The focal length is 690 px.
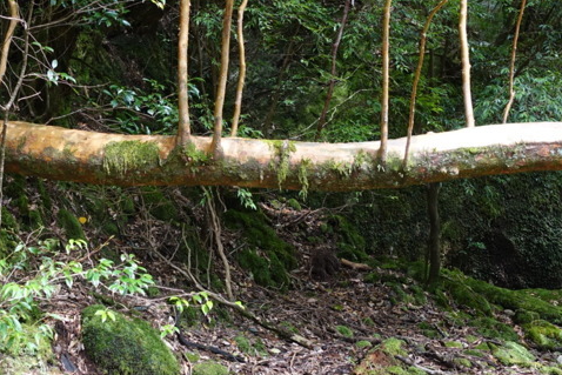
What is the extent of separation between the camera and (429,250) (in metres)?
9.55

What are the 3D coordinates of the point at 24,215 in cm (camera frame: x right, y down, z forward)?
(-238, 27, 613)

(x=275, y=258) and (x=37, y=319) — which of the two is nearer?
(x=37, y=319)

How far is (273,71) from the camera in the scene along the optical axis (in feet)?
27.6

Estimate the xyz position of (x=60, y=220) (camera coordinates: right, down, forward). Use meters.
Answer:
(-2.12, 0.32, 6.42)

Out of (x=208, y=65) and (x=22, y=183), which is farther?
(x=208, y=65)

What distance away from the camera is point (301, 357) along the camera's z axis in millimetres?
6993

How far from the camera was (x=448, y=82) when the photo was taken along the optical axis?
386 inches

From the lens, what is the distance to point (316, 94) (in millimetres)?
8358

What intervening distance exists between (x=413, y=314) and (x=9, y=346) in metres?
6.02

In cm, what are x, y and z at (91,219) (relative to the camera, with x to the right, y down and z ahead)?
(-196, 33, 690)

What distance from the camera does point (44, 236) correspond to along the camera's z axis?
6132 millimetres

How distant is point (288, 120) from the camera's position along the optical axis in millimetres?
8540

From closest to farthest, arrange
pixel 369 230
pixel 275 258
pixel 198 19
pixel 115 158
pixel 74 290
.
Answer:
pixel 115 158
pixel 74 290
pixel 198 19
pixel 275 258
pixel 369 230

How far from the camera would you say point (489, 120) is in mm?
7953

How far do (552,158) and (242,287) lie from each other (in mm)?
3965

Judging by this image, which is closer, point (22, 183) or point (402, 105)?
point (22, 183)

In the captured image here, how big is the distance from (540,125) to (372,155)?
3.84 feet

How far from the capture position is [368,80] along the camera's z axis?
335 inches

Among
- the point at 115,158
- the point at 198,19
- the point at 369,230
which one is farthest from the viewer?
the point at 369,230

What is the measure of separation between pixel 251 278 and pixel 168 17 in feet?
10.4

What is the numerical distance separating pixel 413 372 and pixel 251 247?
2420 mm

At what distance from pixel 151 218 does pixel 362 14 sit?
3273mm
